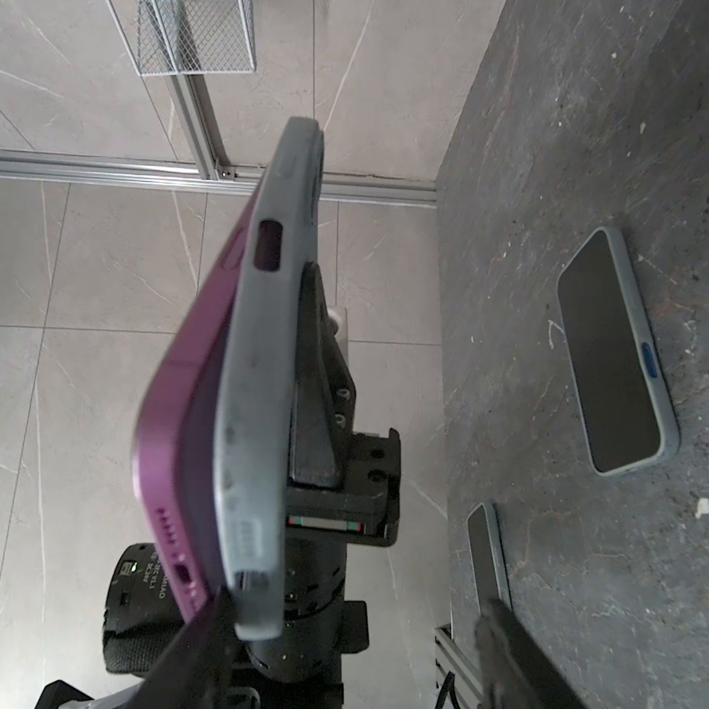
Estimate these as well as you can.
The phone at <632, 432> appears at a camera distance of 277 millimeters.
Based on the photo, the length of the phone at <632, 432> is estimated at 147 millimeters.
